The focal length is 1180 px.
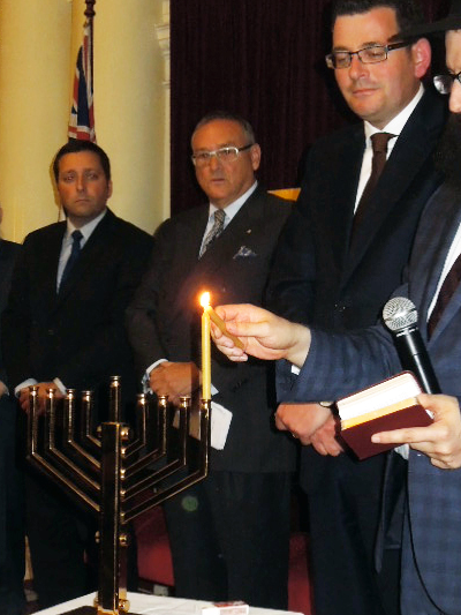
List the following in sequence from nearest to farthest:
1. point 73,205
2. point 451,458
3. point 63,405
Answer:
point 451,458, point 63,405, point 73,205

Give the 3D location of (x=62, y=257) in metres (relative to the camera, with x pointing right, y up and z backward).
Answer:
(-0.58, 0.17, -4.10)

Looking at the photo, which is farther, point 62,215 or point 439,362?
point 62,215

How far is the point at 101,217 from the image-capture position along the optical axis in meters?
4.09

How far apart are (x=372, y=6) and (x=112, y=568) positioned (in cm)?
141

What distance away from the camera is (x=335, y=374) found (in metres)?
2.00

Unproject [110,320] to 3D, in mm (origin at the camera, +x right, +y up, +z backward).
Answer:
(-402, -43, -3945)

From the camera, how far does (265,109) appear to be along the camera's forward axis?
466cm

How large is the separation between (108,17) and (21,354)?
179 cm

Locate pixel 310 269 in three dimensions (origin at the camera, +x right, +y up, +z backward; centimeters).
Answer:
(19, 9, -278)

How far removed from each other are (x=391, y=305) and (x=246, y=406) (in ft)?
5.12

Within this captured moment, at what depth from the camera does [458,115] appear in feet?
6.16

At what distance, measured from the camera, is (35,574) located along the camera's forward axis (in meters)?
4.04

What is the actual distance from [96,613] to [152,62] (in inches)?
141

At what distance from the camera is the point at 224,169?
343cm

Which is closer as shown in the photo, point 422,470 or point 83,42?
point 422,470

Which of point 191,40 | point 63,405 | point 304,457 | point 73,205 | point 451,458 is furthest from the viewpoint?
point 191,40

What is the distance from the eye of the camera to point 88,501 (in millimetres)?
2102

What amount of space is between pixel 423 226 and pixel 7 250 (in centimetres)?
269

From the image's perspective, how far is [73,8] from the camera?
5.36 m

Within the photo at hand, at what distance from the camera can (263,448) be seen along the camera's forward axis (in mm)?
3181

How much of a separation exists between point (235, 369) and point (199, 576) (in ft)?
1.92

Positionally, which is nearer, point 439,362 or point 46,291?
point 439,362
